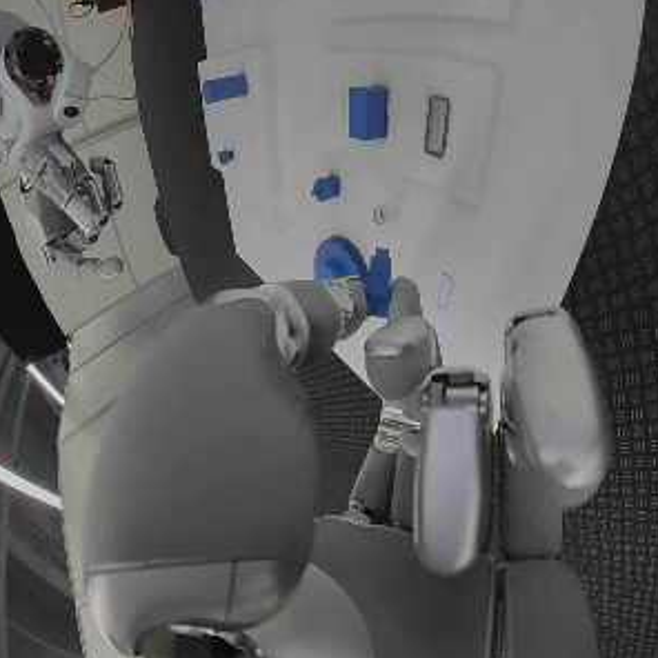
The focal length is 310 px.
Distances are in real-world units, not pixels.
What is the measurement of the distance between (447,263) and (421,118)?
0.07 metres

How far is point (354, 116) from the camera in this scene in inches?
5.64

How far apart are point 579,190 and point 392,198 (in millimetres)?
106

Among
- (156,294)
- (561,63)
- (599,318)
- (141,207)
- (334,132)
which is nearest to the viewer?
(561,63)

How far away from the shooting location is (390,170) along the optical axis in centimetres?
15.9

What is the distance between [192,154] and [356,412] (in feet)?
1.50

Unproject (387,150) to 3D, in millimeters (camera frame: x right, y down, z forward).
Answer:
(33, -81, 156)

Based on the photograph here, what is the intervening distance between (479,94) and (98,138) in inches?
69.65

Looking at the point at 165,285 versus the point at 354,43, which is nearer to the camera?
the point at 354,43

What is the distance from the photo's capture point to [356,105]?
0.14m

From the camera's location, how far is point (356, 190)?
0.20 meters

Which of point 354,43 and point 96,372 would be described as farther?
point 96,372

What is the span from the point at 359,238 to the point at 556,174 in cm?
13.7

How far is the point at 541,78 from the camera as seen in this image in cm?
8.6

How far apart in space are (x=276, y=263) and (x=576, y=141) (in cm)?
29.0

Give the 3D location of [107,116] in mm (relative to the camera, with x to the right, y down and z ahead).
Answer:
(-1100, -857, 1130)

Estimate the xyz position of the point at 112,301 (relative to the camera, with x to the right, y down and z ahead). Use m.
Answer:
(-1.423, -0.160, 1.683)

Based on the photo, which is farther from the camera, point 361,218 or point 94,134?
point 94,134

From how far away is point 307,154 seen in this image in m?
0.22

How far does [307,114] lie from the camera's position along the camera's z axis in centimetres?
20.3

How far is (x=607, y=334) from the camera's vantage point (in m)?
0.10

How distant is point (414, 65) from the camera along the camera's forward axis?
12.3 cm

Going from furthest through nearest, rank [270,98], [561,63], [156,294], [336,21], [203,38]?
[156,294]
[203,38]
[270,98]
[336,21]
[561,63]
